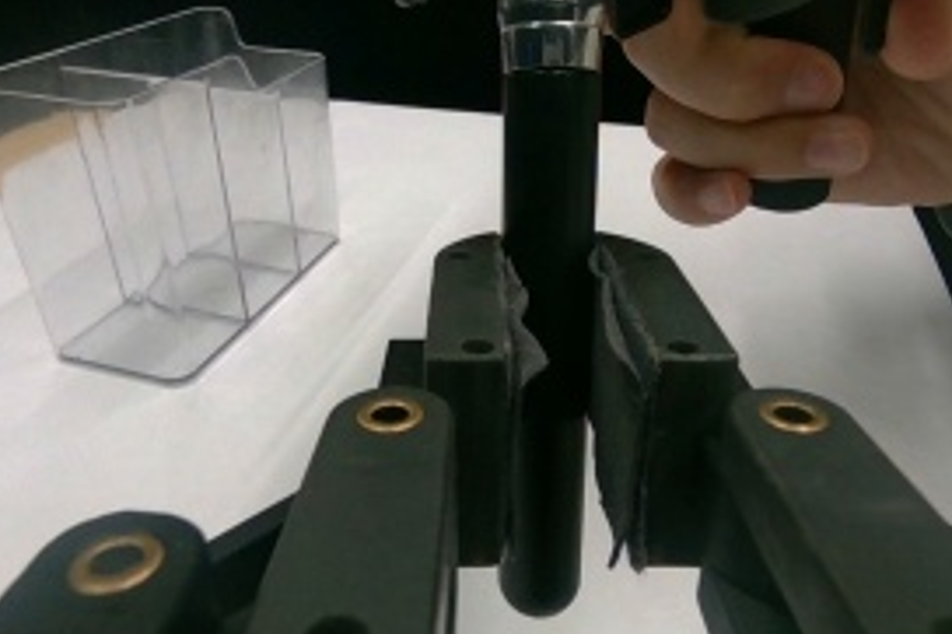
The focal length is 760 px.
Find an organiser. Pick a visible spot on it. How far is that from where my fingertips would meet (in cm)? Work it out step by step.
Where the fingertips would meet: pixel (527, 300), depth: about 10.8 cm
Organiser: pixel (166, 190), depth: about 24.3 cm
Ahead = object depth - fingertip depth = 24.3 - 10.8 = 13.5 cm
Right of the fingertips: about -11.0 cm
Down from the fingertips: about -4.1 cm
Distance = sqrt(ahead^2 + right^2 + down^2) = sqrt(13.5^2 + (-11.0)^2 + (-4.1)^2) = 17.9 cm
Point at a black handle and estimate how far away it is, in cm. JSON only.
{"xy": [547, 264], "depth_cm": 9.6}
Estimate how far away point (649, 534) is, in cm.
8.4
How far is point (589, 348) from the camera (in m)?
0.103
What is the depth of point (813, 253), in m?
0.367
